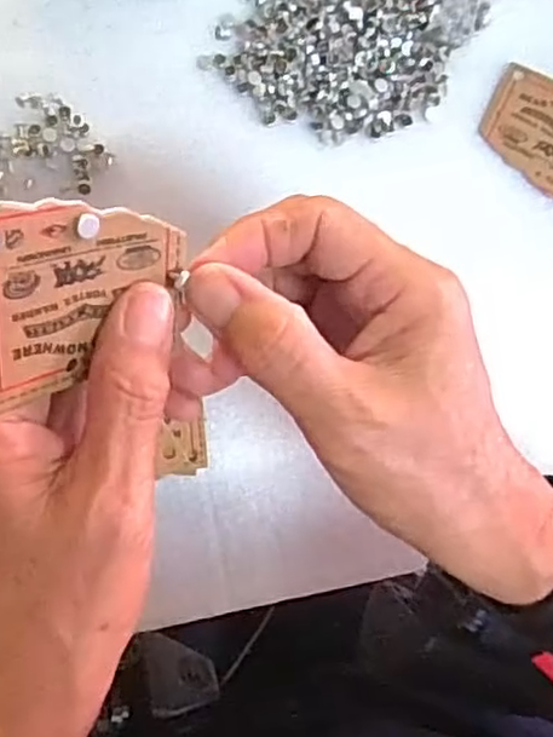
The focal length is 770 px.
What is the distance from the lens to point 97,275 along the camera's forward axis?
209 millimetres

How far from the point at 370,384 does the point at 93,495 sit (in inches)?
3.26

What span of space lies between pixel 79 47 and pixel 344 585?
0.889 feet

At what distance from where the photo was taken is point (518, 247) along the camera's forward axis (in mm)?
377

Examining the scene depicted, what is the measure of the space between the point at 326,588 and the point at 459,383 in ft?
0.44

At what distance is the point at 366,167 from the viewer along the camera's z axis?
1.196 ft

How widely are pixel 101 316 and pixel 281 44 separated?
20.6 centimetres

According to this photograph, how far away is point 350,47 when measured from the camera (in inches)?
14.22

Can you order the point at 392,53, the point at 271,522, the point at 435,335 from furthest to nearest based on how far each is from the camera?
the point at 392,53 → the point at 271,522 → the point at 435,335

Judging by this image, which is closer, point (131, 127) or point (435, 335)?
point (435, 335)

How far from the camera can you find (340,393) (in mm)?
218

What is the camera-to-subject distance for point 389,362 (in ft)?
0.75

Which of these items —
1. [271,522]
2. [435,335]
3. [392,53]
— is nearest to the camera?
[435,335]

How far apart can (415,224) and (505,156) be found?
0.178 ft

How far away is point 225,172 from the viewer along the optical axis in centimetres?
35.5

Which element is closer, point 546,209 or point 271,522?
point 271,522

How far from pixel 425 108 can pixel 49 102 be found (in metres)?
0.18

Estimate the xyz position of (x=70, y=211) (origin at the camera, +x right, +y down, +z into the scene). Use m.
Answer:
(-0.054, -0.042, 0.195)

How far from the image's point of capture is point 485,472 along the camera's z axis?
23.1cm

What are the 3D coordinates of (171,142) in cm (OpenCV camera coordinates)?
(-5.0, -10.6, 35.0)

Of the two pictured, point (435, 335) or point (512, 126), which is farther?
point (512, 126)

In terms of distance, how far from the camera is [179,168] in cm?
35.0

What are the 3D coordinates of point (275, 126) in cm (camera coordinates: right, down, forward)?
(-0.1, -11.5, 35.9)
